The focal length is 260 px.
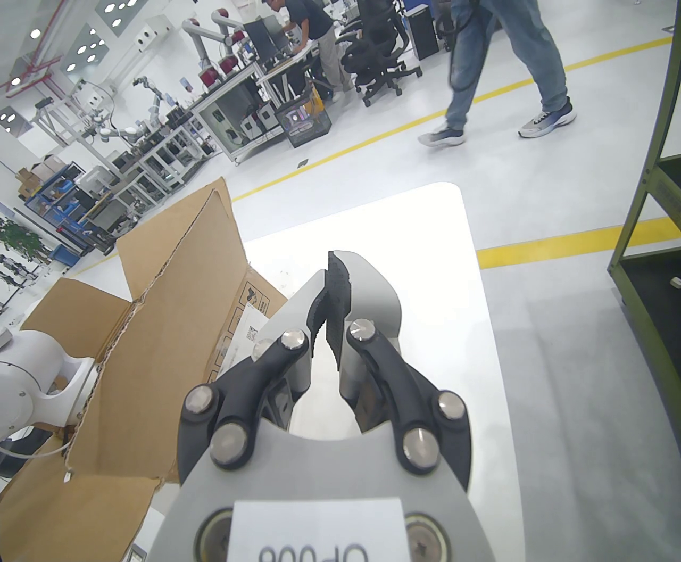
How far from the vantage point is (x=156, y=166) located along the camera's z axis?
4.002 m

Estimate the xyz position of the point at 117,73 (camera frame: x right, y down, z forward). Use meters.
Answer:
(-3.928, -3.625, 4.324)

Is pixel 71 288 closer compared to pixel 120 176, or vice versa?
pixel 71 288

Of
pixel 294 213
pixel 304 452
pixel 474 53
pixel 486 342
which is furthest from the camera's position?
pixel 294 213

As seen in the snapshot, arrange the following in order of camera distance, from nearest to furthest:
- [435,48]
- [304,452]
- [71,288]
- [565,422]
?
[304,452]
[71,288]
[565,422]
[435,48]

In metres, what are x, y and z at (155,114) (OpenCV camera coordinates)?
(-2.879, -2.551, 4.004)

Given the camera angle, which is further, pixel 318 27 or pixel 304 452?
pixel 318 27

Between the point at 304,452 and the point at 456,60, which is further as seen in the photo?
the point at 456,60

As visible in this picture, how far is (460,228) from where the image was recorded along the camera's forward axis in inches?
15.72

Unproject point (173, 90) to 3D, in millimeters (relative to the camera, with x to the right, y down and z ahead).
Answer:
(-2791, -3181, 4328)

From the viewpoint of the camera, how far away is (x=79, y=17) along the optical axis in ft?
12.233

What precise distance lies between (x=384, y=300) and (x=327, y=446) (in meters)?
0.054

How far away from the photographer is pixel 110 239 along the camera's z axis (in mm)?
4034

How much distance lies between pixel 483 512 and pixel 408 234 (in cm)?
36.6

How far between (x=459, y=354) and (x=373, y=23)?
8.948 ft

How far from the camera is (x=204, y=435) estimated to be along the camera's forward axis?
0.061 meters

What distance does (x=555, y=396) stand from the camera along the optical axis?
66.2cm

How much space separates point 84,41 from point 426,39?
600.7 centimetres

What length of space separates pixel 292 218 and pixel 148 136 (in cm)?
354.9

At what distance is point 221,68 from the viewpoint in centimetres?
304.6

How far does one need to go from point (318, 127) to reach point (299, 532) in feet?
9.468

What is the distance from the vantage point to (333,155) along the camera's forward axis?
7.248 ft

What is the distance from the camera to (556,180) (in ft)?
3.438
